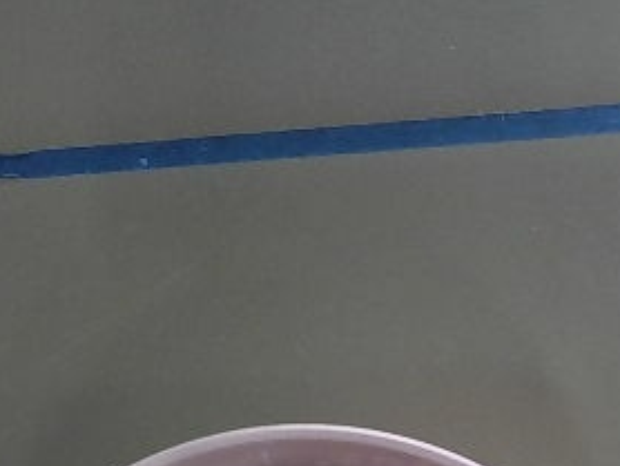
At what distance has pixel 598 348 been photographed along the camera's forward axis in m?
0.349

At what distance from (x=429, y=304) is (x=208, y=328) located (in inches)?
3.08

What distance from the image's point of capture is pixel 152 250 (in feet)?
1.220

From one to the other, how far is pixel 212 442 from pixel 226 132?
0.458 feet

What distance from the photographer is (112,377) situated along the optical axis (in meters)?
0.368

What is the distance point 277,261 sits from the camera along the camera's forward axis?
366 mm

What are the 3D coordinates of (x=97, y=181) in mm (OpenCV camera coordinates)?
(-76, -18, 377)

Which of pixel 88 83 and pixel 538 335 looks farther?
pixel 88 83

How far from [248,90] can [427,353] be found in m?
0.114

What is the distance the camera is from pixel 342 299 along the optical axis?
1.186ft

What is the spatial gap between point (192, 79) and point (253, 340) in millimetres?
97

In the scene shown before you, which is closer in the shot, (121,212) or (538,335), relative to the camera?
(538,335)

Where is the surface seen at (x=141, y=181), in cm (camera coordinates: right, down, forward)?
(-6.0, -1.8, 37.5)

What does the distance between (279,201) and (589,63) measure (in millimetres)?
120

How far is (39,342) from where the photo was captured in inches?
14.67

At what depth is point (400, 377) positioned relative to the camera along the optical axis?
13.99 inches

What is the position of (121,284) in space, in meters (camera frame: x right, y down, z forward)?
(-0.067, 0.018, 0.372)

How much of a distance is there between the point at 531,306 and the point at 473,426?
0.046 meters

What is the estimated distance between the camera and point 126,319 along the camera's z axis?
1.214ft

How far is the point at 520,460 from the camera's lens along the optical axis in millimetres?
347
